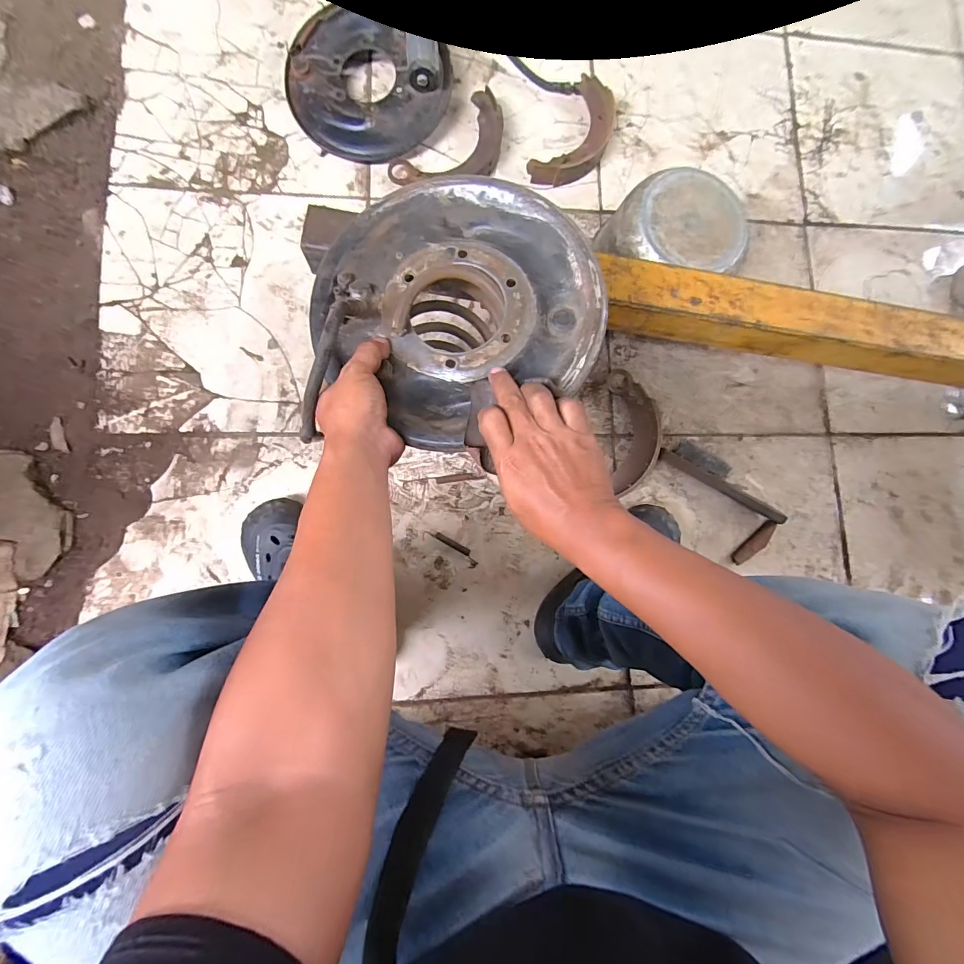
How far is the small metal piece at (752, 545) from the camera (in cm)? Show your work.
Endpoints: (733, 563), (776, 523)
Actual span ≈ 10.0 cm
Span in pixels = √((776 − 733)² + (563 − 523)²) = 59 px
Focal length ≈ 440 px
Depth = focal length × actual span ÷ span in pixels = 440 × 10.0 ÷ 59 = 74.6 cm
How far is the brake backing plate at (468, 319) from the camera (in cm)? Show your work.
Endpoints: (309, 313), (608, 313)
Actual span ≈ 27.5 cm
Span in pixels = 608 − 309 = 299 px
Depth = focal length × actual span ÷ span in pixels = 440 × 27.5 ÷ 299 = 40.5 cm
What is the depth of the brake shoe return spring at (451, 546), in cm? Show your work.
Endpoints: (431, 531), (476, 566)
Actual span ≈ 9.0 cm
Span in pixels = √((476 − 431)² + (566 − 531)²) = 57 px
Depth = focal length × actual span ÷ span in pixels = 440 × 9.0 ÷ 57 = 69.5 cm
